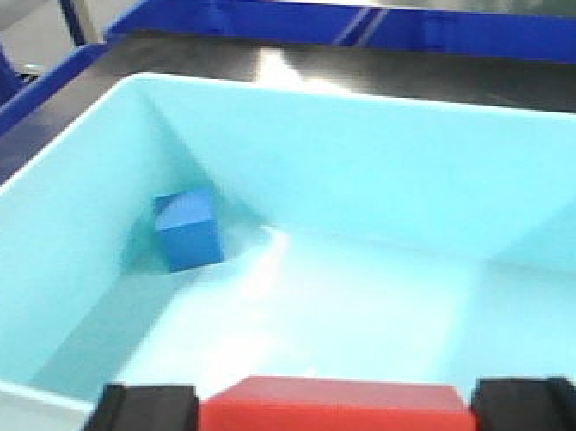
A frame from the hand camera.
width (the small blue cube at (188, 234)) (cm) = 4
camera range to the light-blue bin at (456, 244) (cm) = 50
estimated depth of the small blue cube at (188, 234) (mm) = 505
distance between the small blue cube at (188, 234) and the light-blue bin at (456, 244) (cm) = 16
